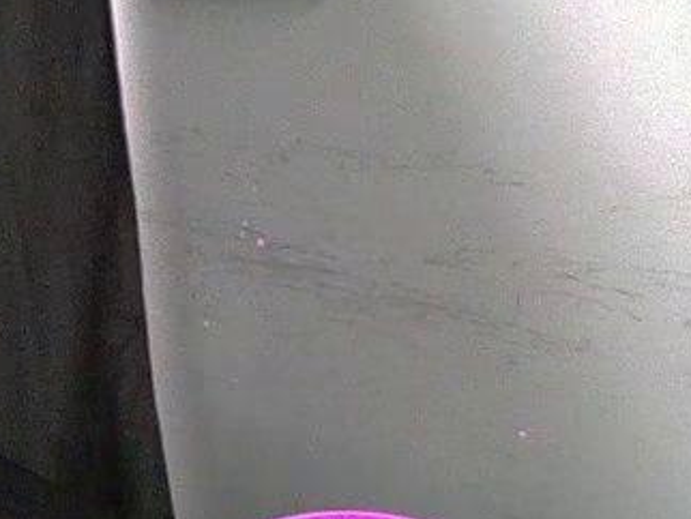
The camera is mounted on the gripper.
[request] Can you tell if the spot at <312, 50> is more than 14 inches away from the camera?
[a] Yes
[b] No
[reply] a
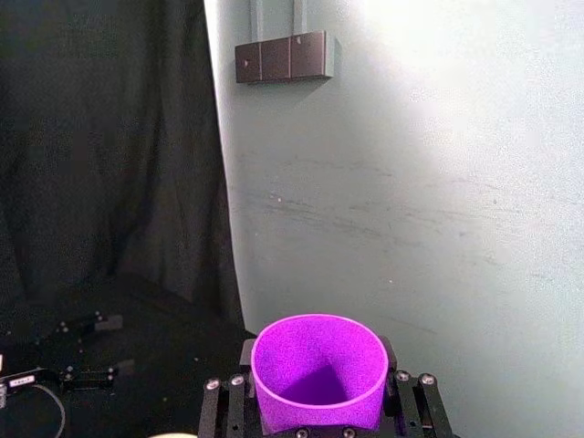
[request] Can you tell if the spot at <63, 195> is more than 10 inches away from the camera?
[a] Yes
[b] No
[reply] a
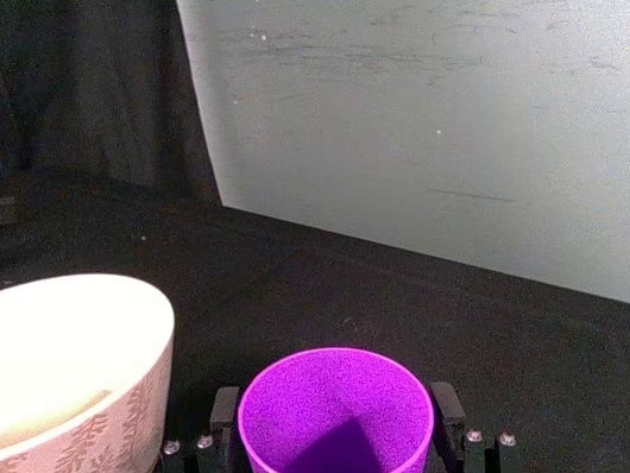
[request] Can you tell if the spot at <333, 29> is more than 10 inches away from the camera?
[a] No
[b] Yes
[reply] b
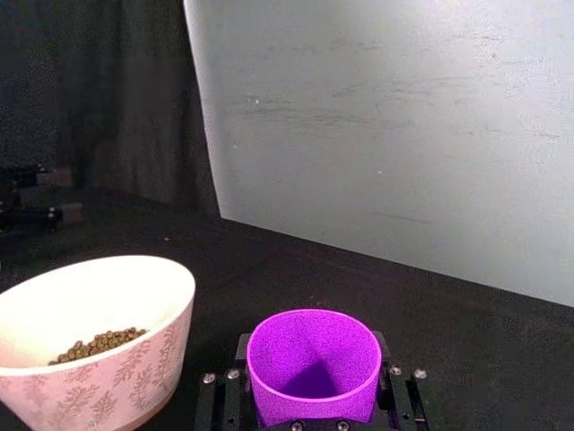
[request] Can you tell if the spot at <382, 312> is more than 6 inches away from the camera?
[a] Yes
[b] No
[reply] a
